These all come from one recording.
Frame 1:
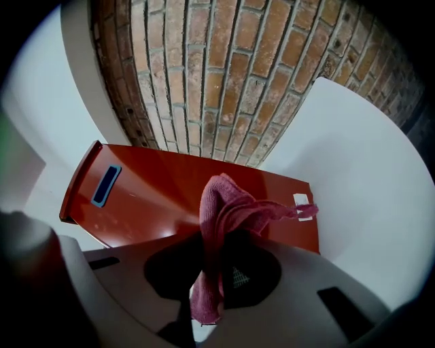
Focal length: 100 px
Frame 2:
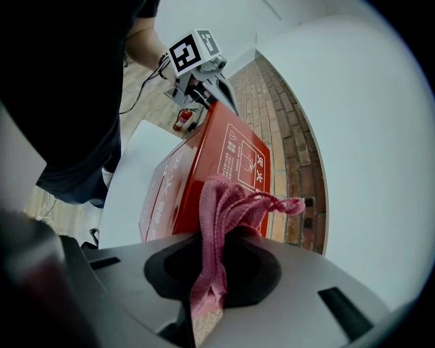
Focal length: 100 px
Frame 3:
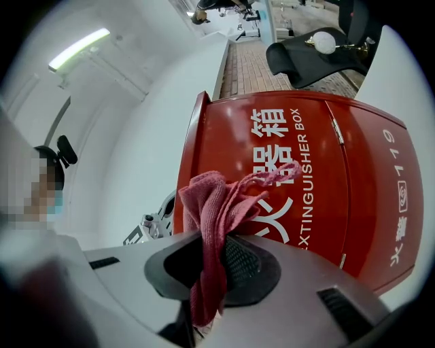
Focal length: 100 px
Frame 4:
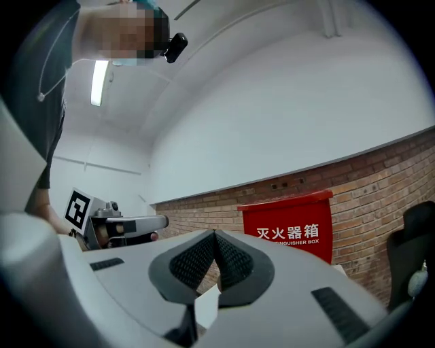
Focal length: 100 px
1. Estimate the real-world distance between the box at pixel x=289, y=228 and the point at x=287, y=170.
approx 38 cm
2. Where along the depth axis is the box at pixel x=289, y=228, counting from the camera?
Its depth is about 29 cm.
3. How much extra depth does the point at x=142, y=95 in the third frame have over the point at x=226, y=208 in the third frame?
Roughly 113 cm.
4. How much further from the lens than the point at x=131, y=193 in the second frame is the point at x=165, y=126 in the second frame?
The gap is 91 cm.
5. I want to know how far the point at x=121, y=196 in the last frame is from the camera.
About 169 cm.
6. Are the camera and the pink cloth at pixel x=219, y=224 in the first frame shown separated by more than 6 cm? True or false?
true
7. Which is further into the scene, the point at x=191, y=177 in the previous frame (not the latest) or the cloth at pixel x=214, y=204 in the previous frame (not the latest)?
Probably the point at x=191, y=177 in the previous frame (not the latest).
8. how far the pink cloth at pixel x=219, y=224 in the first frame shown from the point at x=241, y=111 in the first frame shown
I'd say 35 cm.
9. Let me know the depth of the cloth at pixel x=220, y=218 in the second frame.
10 cm or so.
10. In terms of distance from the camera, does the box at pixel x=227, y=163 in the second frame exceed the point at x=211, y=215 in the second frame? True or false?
true
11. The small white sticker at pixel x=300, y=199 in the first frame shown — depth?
That's 16 cm.
